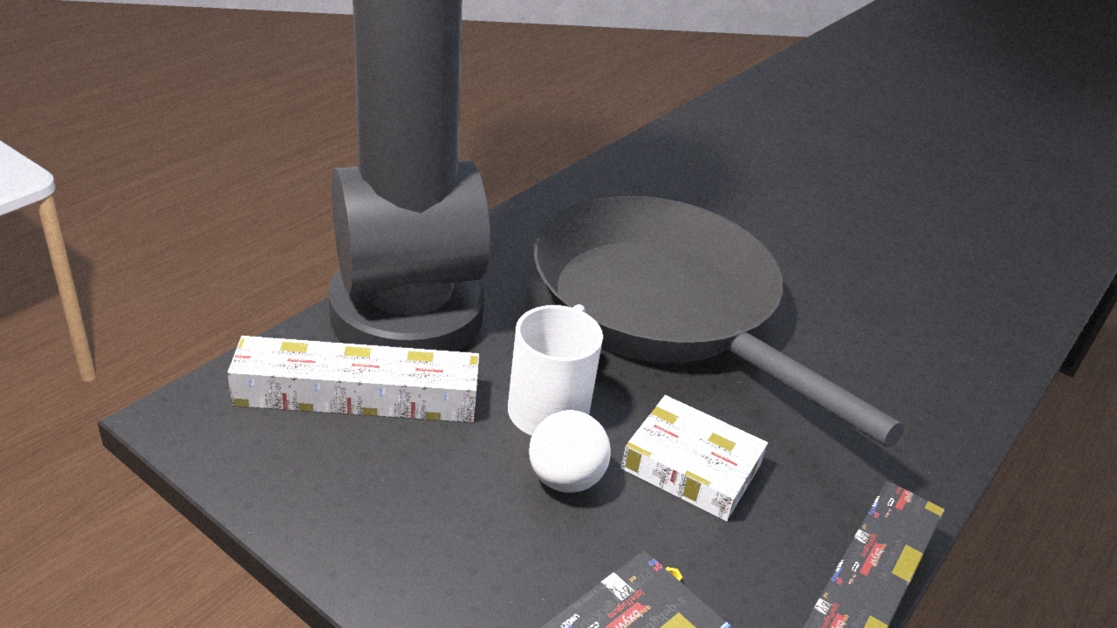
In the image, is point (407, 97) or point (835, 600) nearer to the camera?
point (835, 600)

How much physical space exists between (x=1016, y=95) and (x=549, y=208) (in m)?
0.830

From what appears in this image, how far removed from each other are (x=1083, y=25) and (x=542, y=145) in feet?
5.113

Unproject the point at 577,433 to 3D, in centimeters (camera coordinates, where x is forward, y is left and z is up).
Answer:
(72.5, -1.4, -8.8)

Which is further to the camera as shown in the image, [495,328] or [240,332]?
[240,332]

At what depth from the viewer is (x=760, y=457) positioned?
0.783 metres

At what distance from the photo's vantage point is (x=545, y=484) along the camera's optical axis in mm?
743

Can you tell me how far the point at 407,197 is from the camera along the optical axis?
785mm

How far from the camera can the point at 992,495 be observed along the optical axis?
2005mm

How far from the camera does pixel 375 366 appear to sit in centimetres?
79.3

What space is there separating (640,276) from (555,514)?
1.068ft

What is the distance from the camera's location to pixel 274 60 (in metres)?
3.224

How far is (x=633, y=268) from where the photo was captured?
100.1cm

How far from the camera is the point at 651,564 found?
2.157 ft

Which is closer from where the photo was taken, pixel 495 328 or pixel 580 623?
pixel 580 623

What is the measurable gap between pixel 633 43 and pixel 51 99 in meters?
1.968

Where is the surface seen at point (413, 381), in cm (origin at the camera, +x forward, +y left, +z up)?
(78.4, 11.6, -5.4)

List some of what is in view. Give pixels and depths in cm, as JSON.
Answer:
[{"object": "ball", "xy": [570, 451], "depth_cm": 72.0}, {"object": "box", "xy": [353, 378], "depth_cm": 77.9}]
